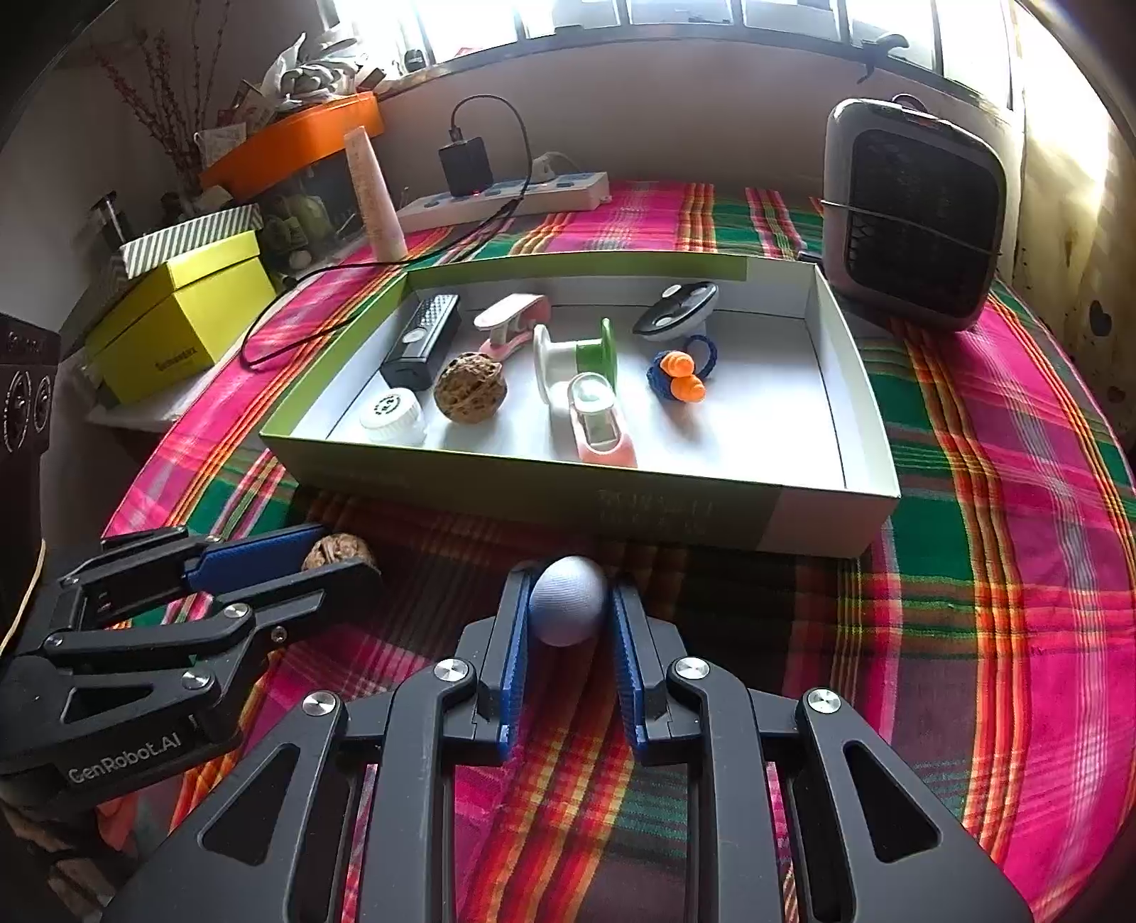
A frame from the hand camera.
The true width of the white ball at x=569, y=594 is 2 centimeters.
Between the white ball at x=569, y=594 and the yellow box at x=214, y=309, the distance is 47 centimeters.
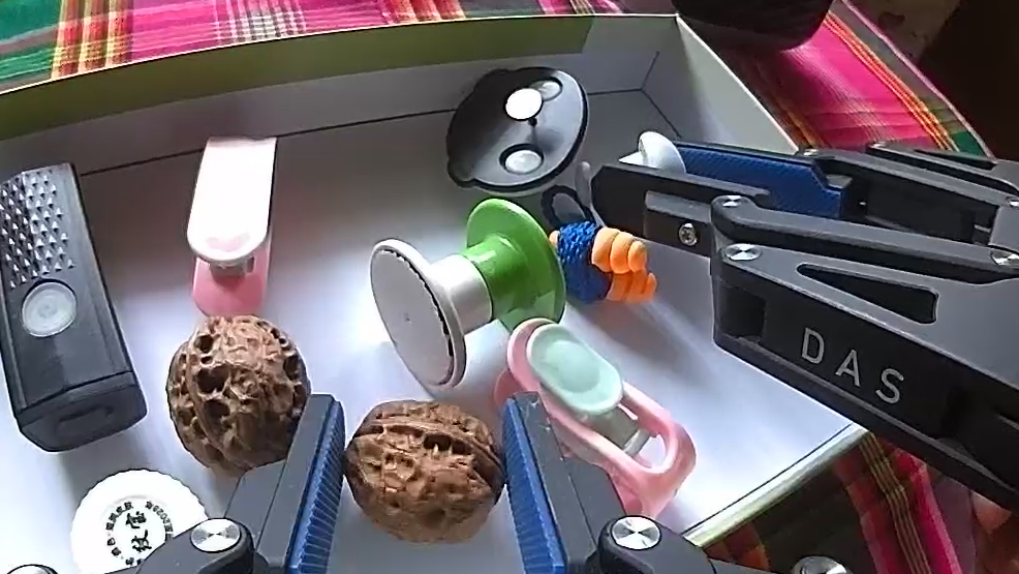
The true width of the brown nut at x=424, y=469 is 3 centimeters.
